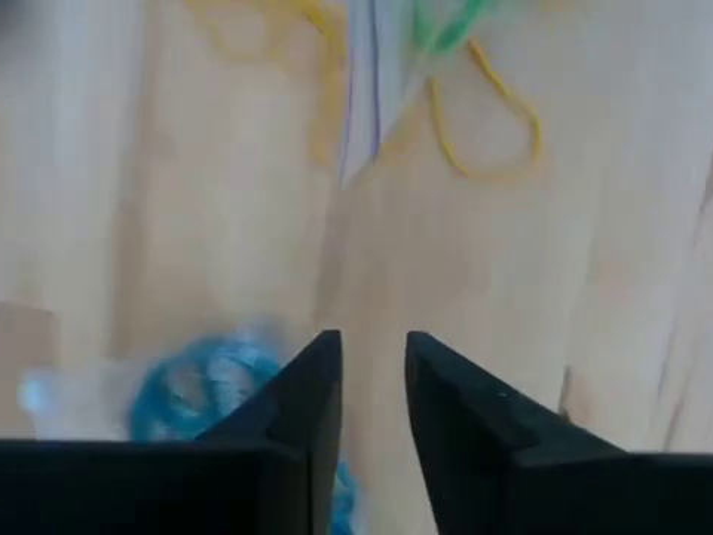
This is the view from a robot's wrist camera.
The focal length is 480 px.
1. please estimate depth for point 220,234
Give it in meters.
About 0.238 meters.
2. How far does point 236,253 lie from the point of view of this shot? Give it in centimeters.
About 23.8 centimeters.
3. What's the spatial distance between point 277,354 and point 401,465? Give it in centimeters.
About 8.5 centimeters.
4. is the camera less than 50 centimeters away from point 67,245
Yes.
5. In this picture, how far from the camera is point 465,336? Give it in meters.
About 0.236 meters.
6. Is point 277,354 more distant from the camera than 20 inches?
No.
